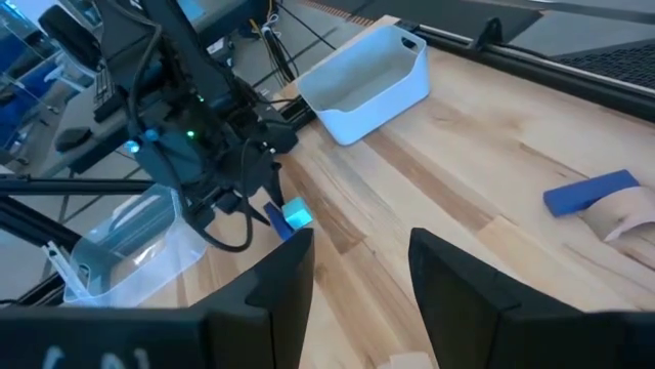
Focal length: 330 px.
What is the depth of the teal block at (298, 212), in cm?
45.7
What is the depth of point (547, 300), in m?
0.062
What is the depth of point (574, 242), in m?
0.321
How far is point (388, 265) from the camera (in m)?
0.386
